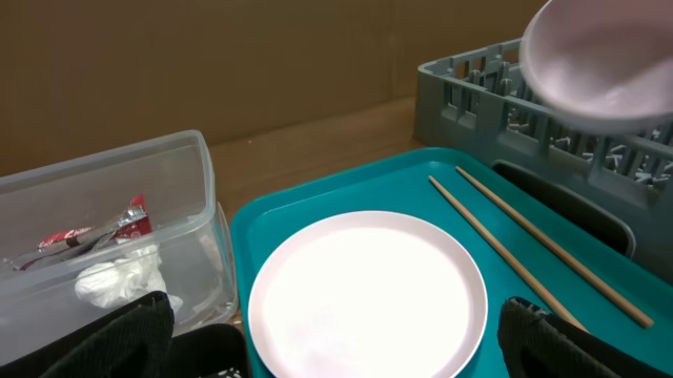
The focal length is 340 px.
The picture puts the spot at (500,301) at a depth of 27 centimeters.
The Euclidean distance from the spot at (439,26) to the spot at (500,301) measures 52 centimeters.
Between the spot at (219,309) and the spot at (398,351), the object deeper in the scene is the spot at (219,309).
The camera is separated from the spot at (460,266) by 28 centimeters.
